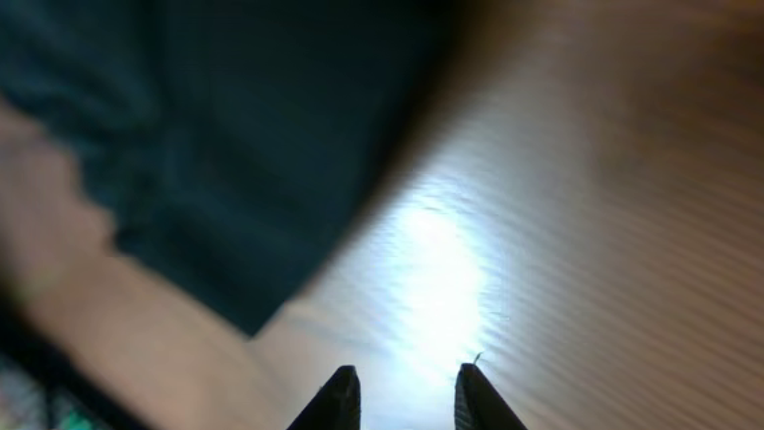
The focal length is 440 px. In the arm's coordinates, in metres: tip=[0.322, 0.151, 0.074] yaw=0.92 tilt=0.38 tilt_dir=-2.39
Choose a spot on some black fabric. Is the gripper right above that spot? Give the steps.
Black fabric: at (223, 102)
Where the gripper would land: (491, 254)
Offset right in the picture ≈ -0.123 m
Offset up in the picture ≈ 0.054 m
Picture right, in the arm's axes = (cos(yaw), sin(yaw)) = (cos(0.92), sin(0.92)) = (0.606, 0.796)
Picture up, in the arm's axes = (-sin(yaw), cos(yaw)) = (-0.796, 0.606)
Move = offset right · picture right + offset up · picture up = -0.123 · (0.606, 0.796) + 0.054 · (-0.796, 0.606) = (-0.118, -0.065) m
Goal = tip + move = (0.322, 0.151) + (-0.118, -0.065) = (0.204, 0.086) m
Distance to move = √((-0.118)² + (-0.065)²) = 0.135 m
Lined up (within 0.02 m)? 0.135 ≥ 0.02, so no
